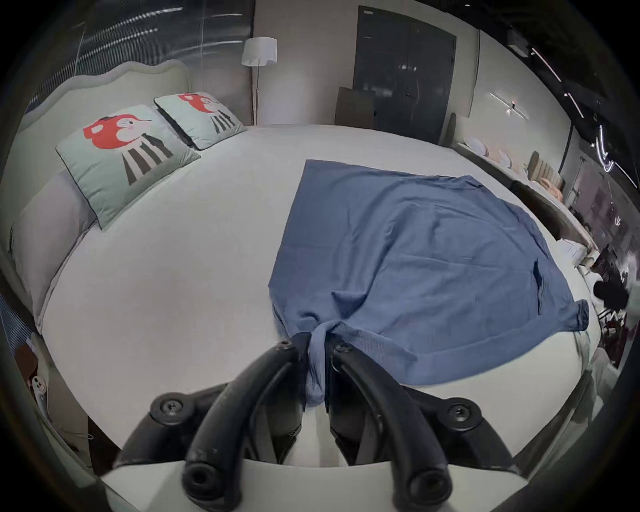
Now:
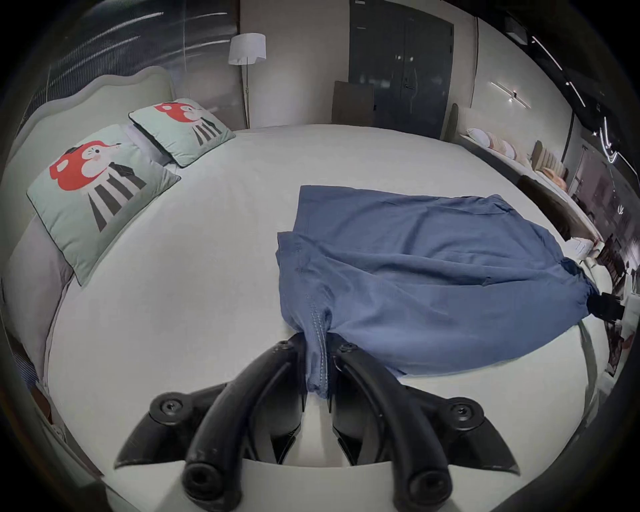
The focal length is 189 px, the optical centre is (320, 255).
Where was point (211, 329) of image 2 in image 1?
[232, 235]
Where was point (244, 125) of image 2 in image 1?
[252, 124]
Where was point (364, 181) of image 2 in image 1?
[356, 162]
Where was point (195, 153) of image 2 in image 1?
[212, 139]
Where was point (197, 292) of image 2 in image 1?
[222, 216]
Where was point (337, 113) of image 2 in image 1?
[340, 117]
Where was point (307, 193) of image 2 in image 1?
[310, 163]
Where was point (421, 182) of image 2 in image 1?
[404, 167]
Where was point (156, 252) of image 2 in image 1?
[184, 198]
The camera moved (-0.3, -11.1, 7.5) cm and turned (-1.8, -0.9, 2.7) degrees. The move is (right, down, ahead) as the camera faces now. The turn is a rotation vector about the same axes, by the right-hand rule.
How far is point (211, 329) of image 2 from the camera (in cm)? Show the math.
Match in image 1: (232, 235)
Lens distortion: too large to triangulate
Estimated depth ≈ 17.3 cm
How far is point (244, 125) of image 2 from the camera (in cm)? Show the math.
Match in image 1: (252, 124)
Lens distortion: too large to triangulate
Estimated depth ≈ 190.5 cm
